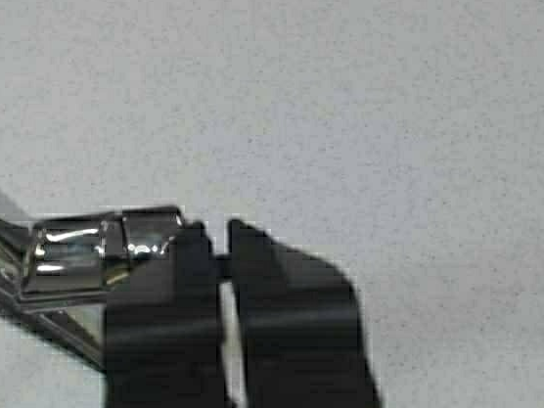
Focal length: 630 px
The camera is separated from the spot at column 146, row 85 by 22.1 in.
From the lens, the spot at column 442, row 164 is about 18.3 in away.
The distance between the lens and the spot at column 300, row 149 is 19.4 in.
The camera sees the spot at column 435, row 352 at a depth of 15.5 in.
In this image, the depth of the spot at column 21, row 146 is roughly 21.5 in.
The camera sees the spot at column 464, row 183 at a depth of 17.9 in.
